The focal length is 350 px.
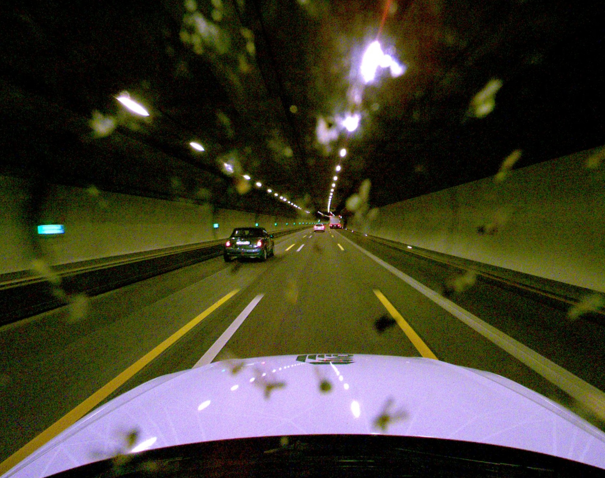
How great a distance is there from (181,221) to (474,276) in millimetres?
20712

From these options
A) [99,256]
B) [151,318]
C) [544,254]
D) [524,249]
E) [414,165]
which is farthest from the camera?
[414,165]

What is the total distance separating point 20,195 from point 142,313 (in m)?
8.84

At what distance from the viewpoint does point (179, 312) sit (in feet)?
20.9

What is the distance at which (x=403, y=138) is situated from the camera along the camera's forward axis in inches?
578

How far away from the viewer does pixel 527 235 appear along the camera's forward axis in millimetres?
9699

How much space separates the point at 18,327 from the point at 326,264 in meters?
8.68

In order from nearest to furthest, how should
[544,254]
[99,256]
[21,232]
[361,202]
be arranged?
[544,254] < [21,232] < [99,256] < [361,202]

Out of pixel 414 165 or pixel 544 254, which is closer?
pixel 544 254

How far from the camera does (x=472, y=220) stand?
13351 mm

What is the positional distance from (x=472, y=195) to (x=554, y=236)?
505 cm

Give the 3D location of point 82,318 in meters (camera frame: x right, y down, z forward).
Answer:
(-3.62, 1.28, 6.07)

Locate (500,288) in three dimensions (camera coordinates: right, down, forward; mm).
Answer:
(4438, 1085, 7693)

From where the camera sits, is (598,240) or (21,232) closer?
(598,240)

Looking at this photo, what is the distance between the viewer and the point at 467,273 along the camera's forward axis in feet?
32.4

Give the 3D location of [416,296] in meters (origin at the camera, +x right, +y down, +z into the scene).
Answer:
(2.33, 1.15, 7.08)

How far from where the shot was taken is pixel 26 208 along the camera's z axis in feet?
40.1

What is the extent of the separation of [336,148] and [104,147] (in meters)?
10.1

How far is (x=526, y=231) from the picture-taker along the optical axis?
382 inches

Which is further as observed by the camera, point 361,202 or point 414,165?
point 361,202

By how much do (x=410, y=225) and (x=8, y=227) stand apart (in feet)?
65.7

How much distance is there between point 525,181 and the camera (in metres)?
9.63

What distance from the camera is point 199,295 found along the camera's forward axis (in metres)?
7.88
